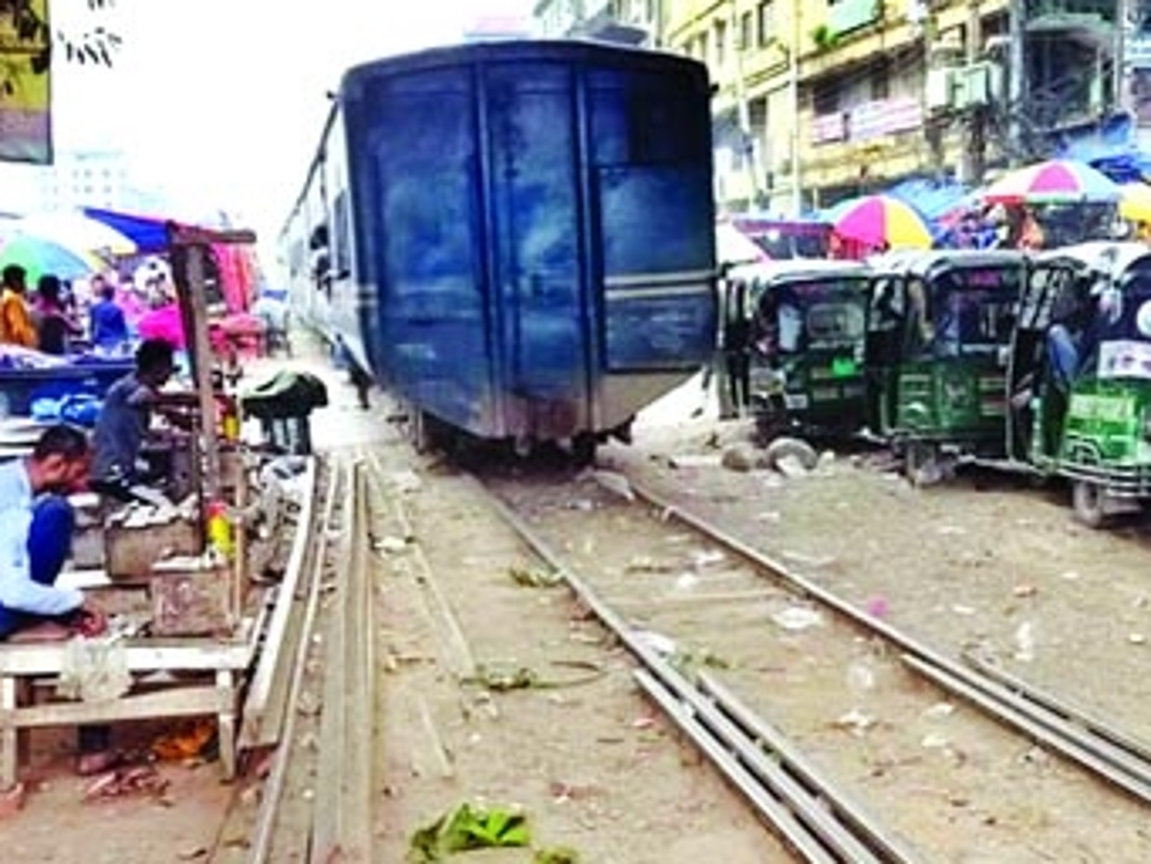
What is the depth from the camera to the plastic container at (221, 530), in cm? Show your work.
Edge pixels: (220, 501), (222, 559)
Real span parallel to the image plane: about 27.2 cm
Apparent span = sqrt((222 - 220)^2 + (559 - 501)^2) = 58 px
Focal length: about 1550 px
Distance = focal length * real span / apparent span = 1550 * 27.2 / 58 = 726.9 cm
